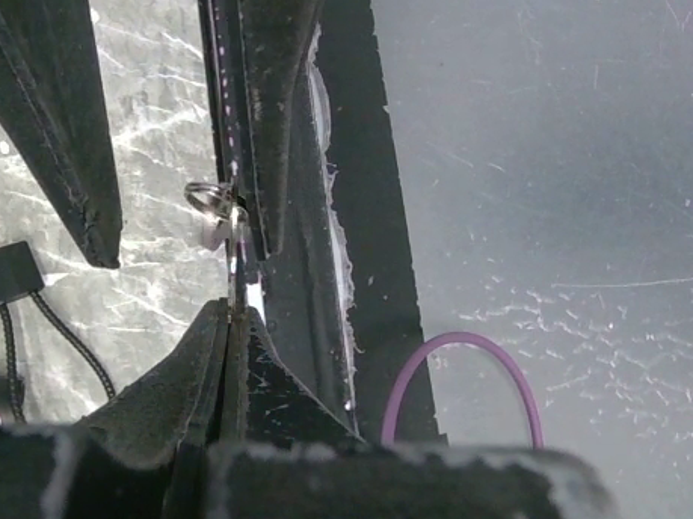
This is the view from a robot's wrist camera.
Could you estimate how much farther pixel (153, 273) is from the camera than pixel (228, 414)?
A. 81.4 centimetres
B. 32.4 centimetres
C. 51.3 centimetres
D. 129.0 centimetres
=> B
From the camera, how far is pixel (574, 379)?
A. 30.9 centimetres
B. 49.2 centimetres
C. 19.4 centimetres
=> B
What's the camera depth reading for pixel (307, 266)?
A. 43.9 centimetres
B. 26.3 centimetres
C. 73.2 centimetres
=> A
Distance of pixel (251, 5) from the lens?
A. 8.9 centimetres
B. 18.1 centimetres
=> A
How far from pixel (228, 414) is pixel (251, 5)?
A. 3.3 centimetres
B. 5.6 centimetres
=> B
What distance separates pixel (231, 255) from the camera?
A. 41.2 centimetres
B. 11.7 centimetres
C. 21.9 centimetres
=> A
